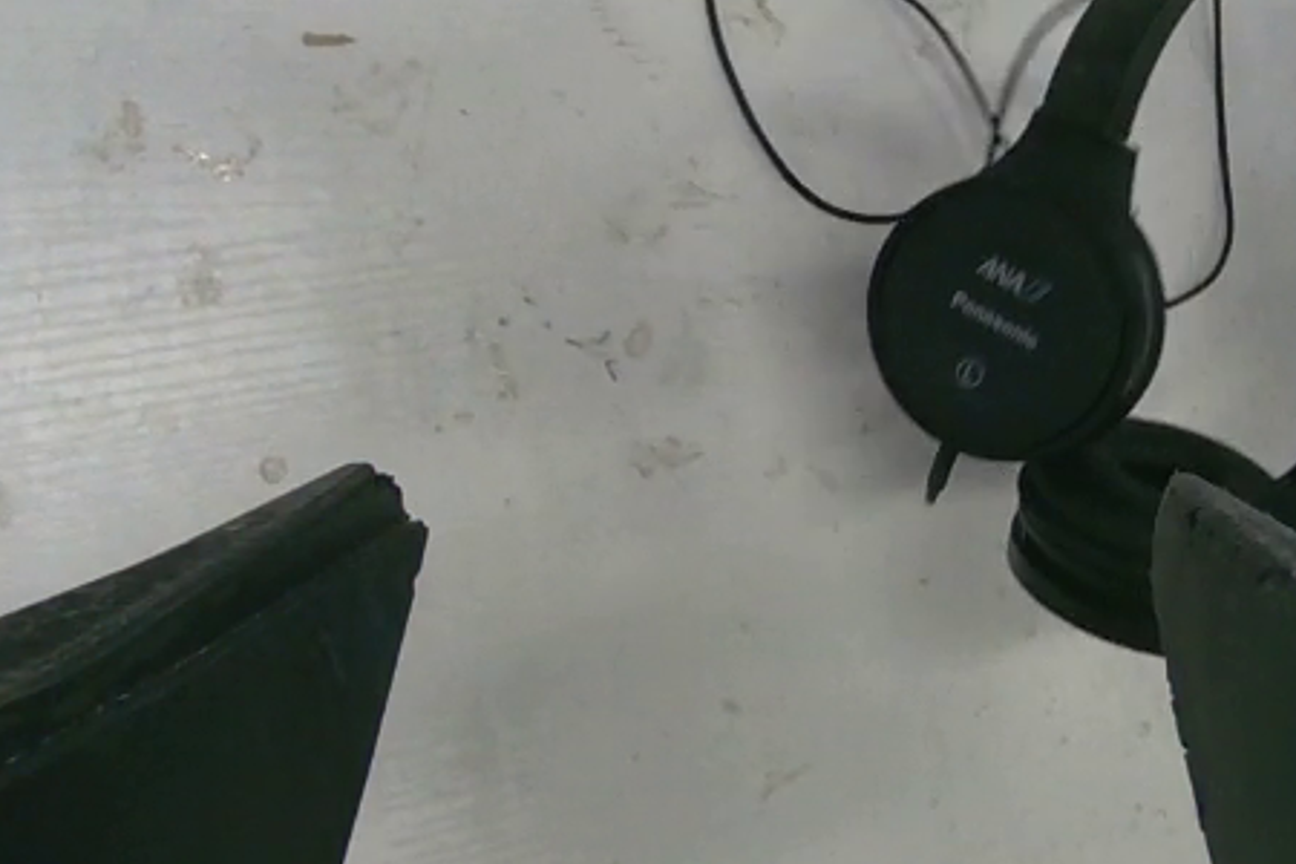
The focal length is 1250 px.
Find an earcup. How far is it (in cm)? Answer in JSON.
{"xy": [1087, 493], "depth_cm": 29.7}
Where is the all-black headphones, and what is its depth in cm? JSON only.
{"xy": [1020, 306], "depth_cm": 28.2}
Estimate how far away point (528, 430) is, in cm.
33.4
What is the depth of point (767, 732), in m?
0.357
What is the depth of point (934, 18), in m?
0.405
